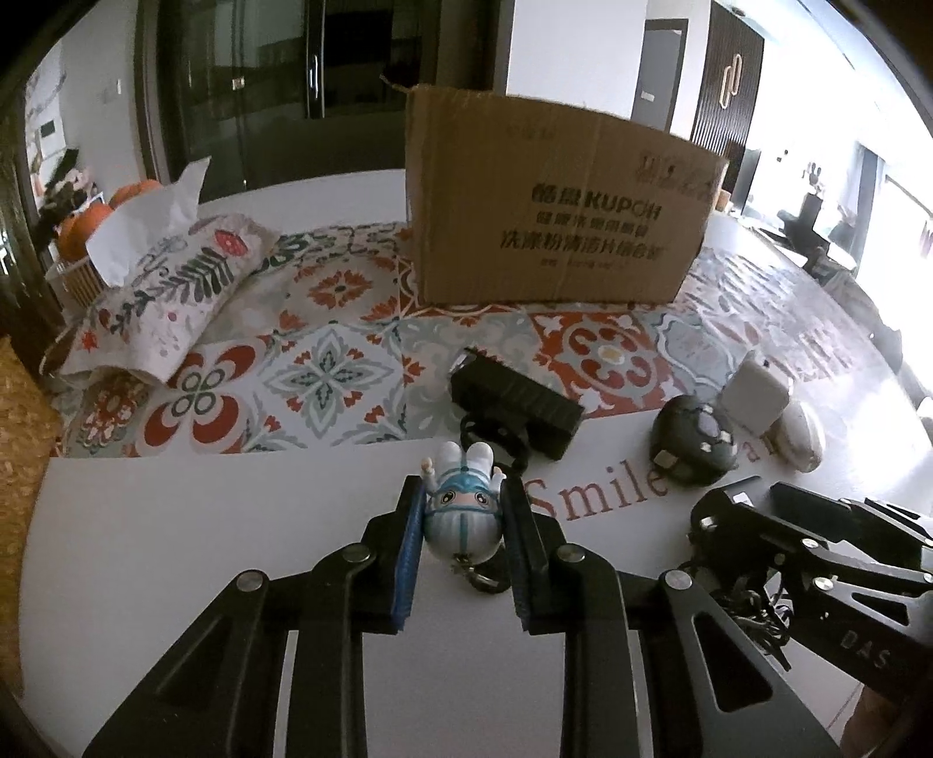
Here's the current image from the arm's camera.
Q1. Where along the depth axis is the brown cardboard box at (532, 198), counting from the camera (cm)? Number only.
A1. 19.3

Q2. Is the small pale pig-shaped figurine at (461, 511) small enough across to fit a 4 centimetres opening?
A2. Yep.

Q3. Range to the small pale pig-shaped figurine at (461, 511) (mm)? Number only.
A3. 102

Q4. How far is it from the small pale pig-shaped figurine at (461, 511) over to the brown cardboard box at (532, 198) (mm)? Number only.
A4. 185

